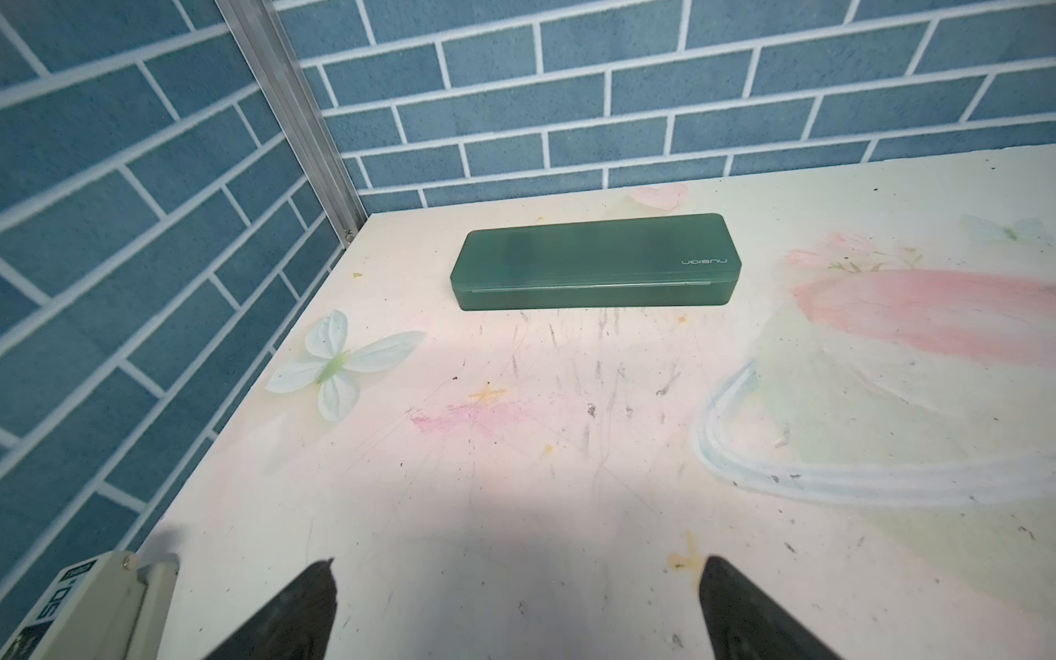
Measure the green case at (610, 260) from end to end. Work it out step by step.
Actual span ≈ 20.1 cm
Endpoints: (455, 264), (739, 258)
Apparent span = √((739 − 455)² + (264 − 258)²) = 284 px
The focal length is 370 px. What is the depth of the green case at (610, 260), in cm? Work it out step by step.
Depth = focal length × actual span ÷ apparent span = 370 × 20.1 ÷ 284 = 26.2 cm
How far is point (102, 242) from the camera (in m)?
0.239
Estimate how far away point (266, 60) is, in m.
0.348
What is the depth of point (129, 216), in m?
0.255
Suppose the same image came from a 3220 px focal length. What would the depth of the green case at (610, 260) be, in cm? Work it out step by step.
Depth = focal length × actual span ÷ apparent span = 3220 × 20.1 ÷ 284 = 227.9 cm
